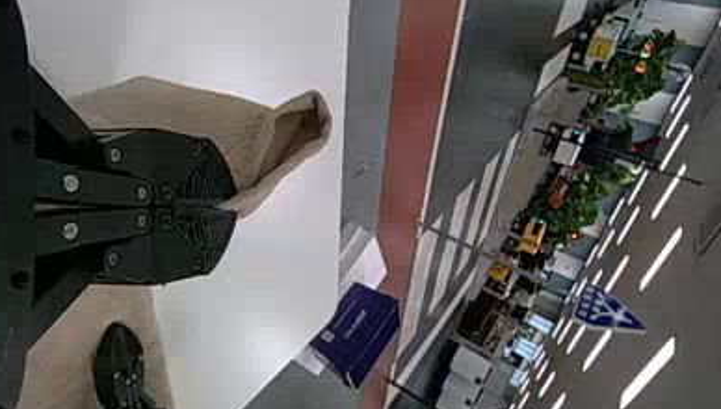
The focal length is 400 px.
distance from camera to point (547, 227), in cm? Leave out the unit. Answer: 944.6
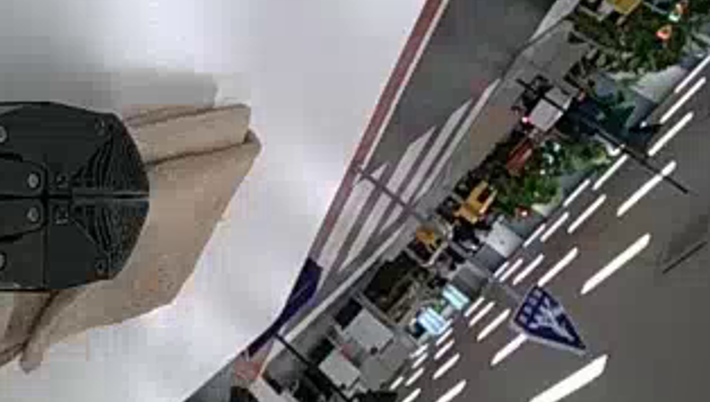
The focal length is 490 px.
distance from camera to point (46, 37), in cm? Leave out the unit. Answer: 20.3
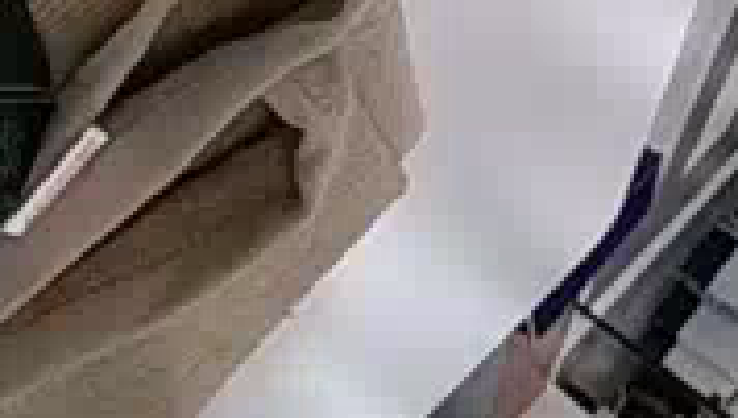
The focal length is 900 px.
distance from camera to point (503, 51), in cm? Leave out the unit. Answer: 44.4
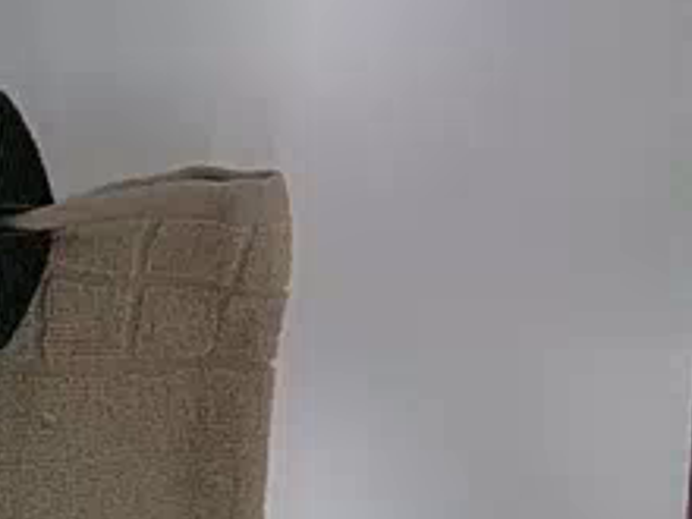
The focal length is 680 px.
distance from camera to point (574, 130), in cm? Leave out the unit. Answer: 38.7
